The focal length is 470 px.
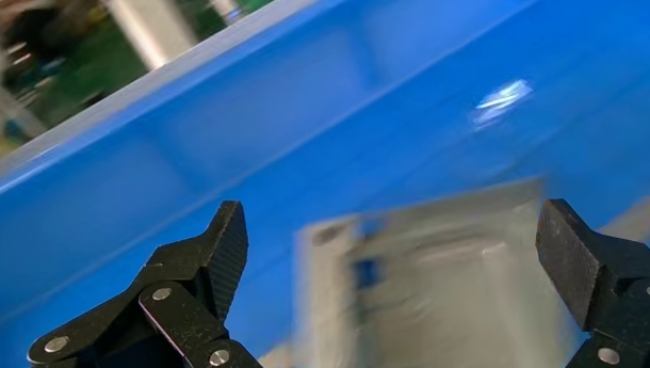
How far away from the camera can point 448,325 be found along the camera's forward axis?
19.0 cm

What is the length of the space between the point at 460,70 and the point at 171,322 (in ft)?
0.762

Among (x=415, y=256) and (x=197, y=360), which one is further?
(x=415, y=256)

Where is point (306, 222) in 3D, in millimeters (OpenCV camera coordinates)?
(-9, 20, 245)

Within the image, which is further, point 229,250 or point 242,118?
point 242,118

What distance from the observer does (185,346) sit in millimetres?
92

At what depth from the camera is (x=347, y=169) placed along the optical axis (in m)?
0.258

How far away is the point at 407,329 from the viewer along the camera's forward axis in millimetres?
195

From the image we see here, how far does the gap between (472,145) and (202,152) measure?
5.68 inches

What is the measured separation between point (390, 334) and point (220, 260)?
0.095 meters

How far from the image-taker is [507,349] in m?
0.178

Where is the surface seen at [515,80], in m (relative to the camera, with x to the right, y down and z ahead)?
(0.110, -0.060, 0.260)

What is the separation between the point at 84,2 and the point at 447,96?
104.73 inches

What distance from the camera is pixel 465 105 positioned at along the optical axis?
0.260 m

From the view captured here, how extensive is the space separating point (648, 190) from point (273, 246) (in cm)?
18.1

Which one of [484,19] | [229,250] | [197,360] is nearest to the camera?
[197,360]

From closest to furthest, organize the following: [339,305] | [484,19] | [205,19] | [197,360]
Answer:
1. [197,360]
2. [339,305]
3. [484,19]
4. [205,19]

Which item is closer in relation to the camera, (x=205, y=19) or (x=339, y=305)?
(x=339, y=305)

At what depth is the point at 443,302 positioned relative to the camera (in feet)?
0.645

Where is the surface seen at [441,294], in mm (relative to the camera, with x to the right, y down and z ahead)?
(51, 48, 198)

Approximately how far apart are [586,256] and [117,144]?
20.8 cm

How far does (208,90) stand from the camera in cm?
23.6

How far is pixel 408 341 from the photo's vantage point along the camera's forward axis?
19.2 cm
